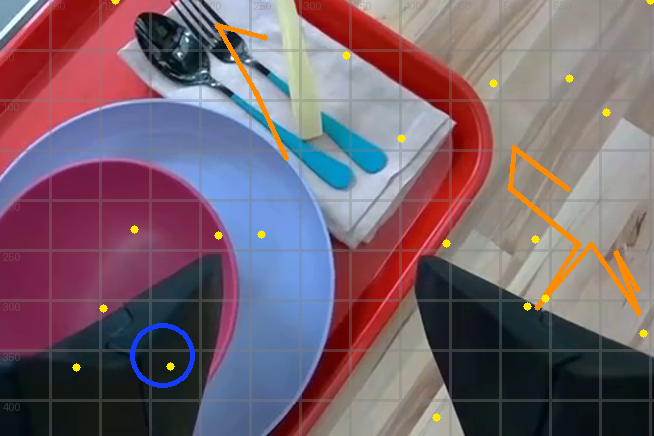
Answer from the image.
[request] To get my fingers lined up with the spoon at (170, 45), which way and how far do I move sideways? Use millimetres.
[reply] 100 millimetres left.
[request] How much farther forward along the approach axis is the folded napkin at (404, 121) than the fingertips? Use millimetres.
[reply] 226 millimetres.
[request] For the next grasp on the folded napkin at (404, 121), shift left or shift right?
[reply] Right.
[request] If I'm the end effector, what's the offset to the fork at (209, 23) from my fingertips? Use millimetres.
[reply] 74 millimetres left, 76 millimetres up and 269 millimetres forward.
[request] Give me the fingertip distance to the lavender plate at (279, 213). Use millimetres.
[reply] 202 millimetres.
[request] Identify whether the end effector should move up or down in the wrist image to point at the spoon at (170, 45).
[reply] Up.
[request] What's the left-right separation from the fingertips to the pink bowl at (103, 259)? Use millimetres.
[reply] 134 millimetres left.
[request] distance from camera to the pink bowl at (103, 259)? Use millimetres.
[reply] 282 millimetres.
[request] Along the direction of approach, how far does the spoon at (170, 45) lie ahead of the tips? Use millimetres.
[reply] 244 millimetres.
